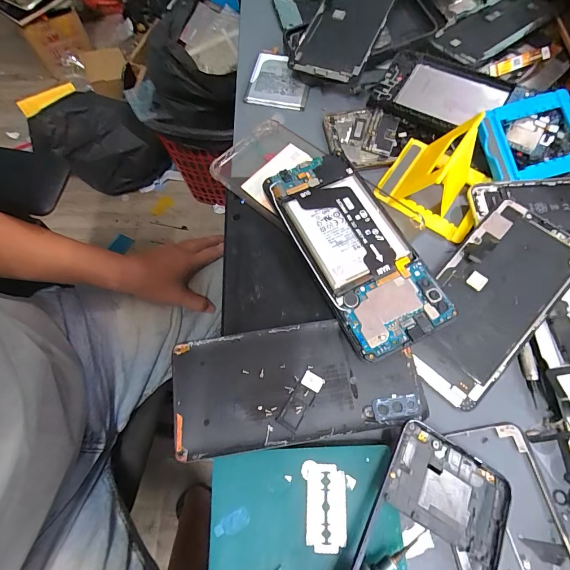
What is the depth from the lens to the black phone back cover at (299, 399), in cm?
22.0
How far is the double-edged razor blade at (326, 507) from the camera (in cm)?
19.3
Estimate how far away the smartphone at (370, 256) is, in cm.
24.3
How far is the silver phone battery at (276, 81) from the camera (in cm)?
35.3
